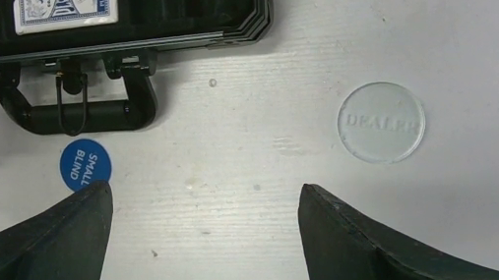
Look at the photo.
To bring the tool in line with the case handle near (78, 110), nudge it left.
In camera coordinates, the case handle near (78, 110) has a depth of thirteen inches.
